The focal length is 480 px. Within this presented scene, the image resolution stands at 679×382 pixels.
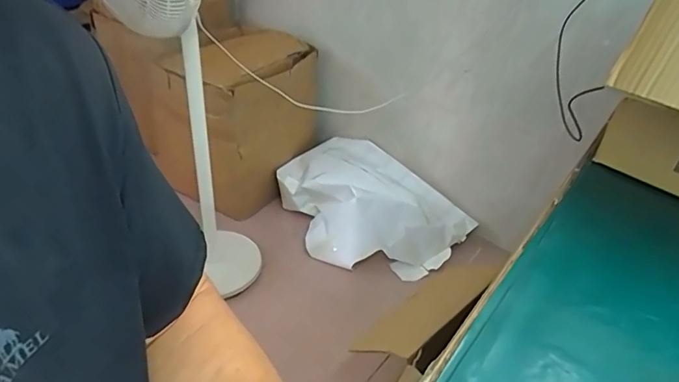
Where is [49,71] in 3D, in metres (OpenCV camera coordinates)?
(-0.134, -0.055, 0.222)

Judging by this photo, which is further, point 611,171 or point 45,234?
point 611,171

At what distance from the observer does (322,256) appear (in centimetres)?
161.4

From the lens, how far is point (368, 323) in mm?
1478

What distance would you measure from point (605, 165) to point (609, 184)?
0.106 ft

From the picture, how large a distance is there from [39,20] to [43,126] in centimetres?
5.3

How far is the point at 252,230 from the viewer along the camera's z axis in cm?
176.6

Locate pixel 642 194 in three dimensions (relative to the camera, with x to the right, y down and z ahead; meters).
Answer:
(0.420, 0.005, 0.666)

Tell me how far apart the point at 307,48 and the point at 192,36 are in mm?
682

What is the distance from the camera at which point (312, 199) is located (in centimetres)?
164.3

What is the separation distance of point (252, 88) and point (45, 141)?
1251 mm

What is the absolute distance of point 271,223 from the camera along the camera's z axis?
1.78 m

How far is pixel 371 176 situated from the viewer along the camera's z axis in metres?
1.71

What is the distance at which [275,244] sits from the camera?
1.72 metres

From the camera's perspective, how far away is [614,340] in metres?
0.45

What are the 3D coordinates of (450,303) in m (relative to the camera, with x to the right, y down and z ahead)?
(0.344, 0.350, 1.492)

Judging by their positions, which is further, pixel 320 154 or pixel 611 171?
pixel 320 154

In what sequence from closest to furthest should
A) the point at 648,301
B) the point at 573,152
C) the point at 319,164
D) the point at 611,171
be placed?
the point at 648,301 < the point at 611,171 < the point at 573,152 < the point at 319,164

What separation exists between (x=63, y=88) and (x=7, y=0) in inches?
1.78

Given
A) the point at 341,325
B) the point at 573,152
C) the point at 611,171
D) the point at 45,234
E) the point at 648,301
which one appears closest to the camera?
the point at 45,234

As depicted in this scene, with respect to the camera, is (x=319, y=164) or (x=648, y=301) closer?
(x=648, y=301)

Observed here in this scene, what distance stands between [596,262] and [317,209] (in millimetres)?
1203

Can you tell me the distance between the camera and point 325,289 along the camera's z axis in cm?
157.2
